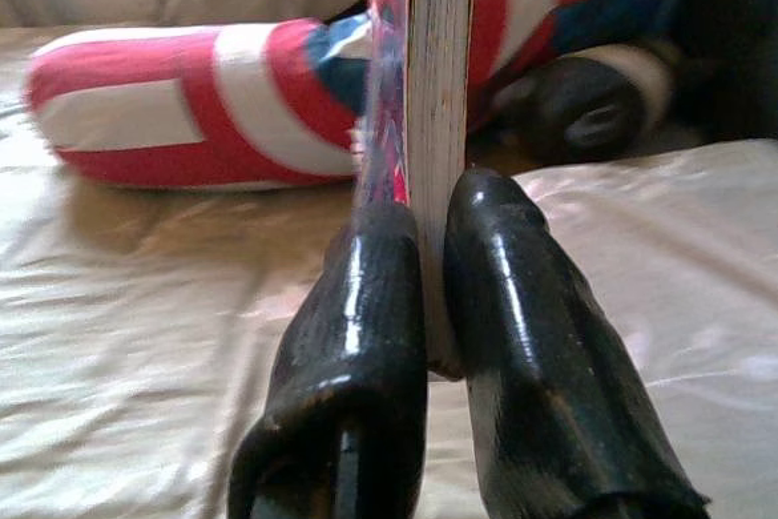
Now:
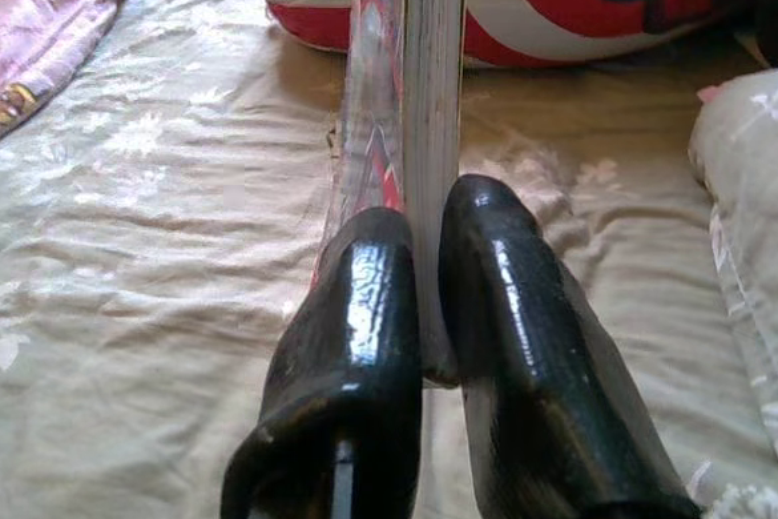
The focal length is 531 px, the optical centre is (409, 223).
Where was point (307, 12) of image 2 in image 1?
[92, 155]
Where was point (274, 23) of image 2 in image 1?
[61, 163]
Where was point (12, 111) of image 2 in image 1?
out of view
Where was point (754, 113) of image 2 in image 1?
hidden
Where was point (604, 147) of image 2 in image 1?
hidden
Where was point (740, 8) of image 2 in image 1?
[496, 115]
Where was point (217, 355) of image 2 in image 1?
out of view
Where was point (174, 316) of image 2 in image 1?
out of view
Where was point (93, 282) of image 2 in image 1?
out of view
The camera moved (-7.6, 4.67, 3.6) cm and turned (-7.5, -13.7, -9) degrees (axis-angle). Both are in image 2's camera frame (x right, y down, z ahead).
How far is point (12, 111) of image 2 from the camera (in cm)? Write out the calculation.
In image 1: out of view, so can't triangulate
Estimated depth ~ 68.3 cm
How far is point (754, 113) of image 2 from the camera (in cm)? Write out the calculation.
In image 1: hidden, so can't triangulate
Estimated depth ~ 46.9 cm
